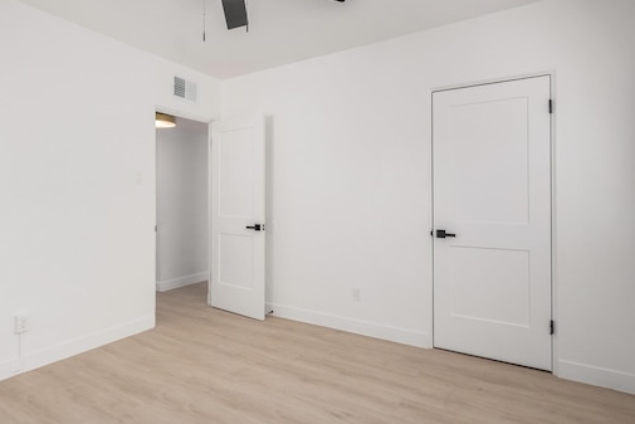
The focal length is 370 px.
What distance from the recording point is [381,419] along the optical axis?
7.43 feet

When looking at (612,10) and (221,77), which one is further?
(221,77)

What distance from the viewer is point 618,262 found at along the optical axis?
269 cm

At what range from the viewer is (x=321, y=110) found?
3777 millimetres

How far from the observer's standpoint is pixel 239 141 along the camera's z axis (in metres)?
4.06

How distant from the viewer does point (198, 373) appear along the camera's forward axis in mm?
2714

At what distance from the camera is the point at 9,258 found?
2.51 meters

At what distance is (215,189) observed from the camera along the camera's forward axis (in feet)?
14.0

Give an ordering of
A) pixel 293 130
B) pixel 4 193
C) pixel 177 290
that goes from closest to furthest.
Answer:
pixel 4 193 → pixel 293 130 → pixel 177 290

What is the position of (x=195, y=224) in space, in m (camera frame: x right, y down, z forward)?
(-1.91, 0.19, 5.66)

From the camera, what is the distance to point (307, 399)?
2440 mm

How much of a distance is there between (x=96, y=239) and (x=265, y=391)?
1.94 m

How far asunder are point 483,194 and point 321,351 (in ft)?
6.06

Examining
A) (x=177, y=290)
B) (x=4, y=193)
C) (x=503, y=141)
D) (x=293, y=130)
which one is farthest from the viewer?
(x=177, y=290)

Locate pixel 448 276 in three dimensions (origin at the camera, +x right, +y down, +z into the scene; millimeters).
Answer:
(1081, 530, 3269)

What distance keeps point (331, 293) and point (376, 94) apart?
6.49ft

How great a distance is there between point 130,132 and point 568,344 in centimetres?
393

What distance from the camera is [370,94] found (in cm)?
352

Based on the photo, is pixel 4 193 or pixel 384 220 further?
pixel 384 220

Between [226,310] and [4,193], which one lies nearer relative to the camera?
[4,193]

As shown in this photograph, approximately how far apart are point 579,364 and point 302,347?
1999 millimetres

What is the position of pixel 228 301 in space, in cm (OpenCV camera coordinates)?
(-102, 100, 419)

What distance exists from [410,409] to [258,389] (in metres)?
0.97
